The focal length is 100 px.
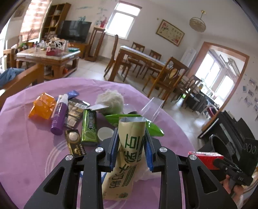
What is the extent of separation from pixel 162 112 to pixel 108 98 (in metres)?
0.225

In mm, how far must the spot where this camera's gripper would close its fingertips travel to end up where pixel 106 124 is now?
99

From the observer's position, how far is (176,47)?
2797 mm

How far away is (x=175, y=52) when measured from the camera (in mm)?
2913

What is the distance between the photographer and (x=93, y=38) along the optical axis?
7.811ft

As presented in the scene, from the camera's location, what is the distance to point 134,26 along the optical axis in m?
2.437

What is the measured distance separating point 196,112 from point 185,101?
0.629 metres

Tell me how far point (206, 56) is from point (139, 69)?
2959 millimetres

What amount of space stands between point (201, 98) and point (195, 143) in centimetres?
164.8

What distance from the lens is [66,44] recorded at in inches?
51.59

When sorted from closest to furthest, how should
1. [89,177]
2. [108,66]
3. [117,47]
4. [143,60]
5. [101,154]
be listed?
1. [89,177]
2. [101,154]
3. [143,60]
4. [108,66]
5. [117,47]

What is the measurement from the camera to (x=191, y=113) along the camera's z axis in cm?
255.1

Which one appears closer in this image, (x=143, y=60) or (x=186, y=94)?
(x=143, y=60)

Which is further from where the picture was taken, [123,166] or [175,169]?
[123,166]

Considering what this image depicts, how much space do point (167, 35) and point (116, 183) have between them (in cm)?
379.7

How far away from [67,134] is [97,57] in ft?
10.536

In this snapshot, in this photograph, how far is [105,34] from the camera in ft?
8.383

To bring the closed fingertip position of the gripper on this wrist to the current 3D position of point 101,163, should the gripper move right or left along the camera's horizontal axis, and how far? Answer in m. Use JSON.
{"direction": "left", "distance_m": 0.020}

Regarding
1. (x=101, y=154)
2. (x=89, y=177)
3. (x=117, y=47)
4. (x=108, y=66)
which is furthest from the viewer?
(x=117, y=47)

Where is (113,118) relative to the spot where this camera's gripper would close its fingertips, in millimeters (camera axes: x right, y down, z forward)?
(-30, -12, 66)

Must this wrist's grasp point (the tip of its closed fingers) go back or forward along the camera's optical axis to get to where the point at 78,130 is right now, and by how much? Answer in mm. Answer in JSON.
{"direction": "forward", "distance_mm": 41}

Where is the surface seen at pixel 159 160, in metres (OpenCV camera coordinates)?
(0.023, 0.040, 0.067)

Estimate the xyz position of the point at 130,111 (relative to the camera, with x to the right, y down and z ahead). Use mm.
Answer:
(3, 9, 281)

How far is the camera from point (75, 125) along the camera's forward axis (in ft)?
0.589

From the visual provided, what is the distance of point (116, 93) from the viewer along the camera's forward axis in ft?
0.732

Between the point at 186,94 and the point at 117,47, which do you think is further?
the point at 117,47

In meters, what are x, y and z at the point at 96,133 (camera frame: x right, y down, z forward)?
(-0.061, 0.047, 0.175)
